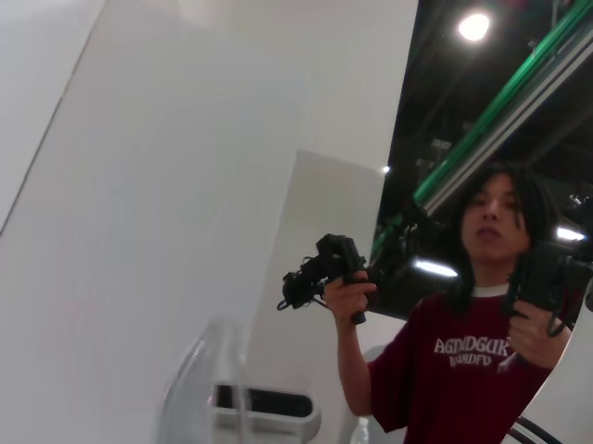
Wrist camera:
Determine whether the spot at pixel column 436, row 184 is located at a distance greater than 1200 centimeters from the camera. No
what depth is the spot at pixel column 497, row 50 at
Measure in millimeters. 4076 millimeters
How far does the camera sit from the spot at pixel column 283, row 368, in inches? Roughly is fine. 73 inches
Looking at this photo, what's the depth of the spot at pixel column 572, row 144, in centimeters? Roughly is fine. 463 centimeters
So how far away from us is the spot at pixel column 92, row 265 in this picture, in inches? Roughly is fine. 32 inches
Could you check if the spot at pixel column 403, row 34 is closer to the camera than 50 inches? No
